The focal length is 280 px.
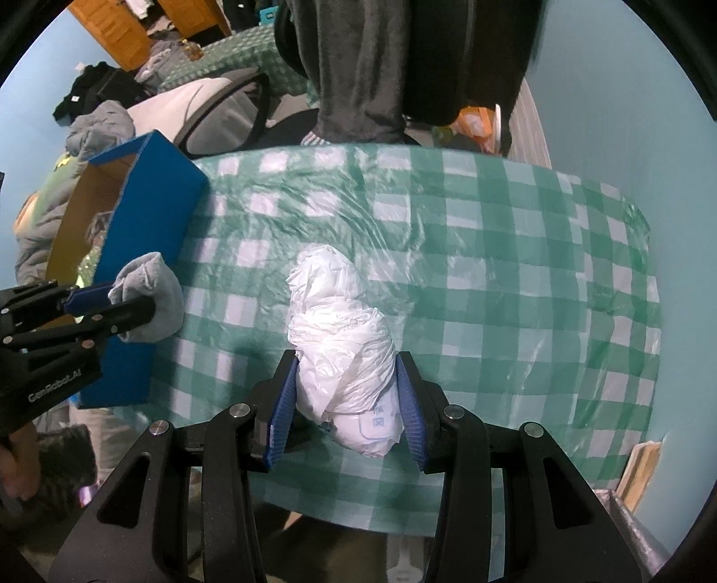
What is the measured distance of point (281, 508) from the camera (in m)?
0.205

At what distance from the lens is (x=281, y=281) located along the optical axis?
0.256m

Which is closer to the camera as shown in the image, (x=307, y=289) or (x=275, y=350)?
(x=307, y=289)

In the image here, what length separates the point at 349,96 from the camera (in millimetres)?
474

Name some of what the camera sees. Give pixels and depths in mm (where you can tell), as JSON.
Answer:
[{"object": "white crumpled plastic bag", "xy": [341, 332], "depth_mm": 101}, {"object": "green-and-white checked cloth", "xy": [516, 251], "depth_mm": 219}, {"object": "blue wall", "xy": [628, 90]}]

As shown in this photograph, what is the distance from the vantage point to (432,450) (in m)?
0.062

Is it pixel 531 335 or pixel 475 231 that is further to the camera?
pixel 475 231

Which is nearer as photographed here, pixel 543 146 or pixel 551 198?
pixel 551 198

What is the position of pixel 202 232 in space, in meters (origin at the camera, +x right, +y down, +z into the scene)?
(-0.171, -0.068, 0.290)

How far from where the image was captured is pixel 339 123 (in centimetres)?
53.1

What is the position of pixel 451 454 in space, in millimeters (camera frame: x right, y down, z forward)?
(28, 44, 61)

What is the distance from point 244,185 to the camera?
29.2cm

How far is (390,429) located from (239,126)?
1.288m

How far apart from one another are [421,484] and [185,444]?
0.688 feet

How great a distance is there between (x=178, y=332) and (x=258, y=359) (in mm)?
111

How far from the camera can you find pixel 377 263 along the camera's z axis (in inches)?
9.54

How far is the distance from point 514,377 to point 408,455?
112 millimetres

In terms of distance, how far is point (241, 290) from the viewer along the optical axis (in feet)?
0.862
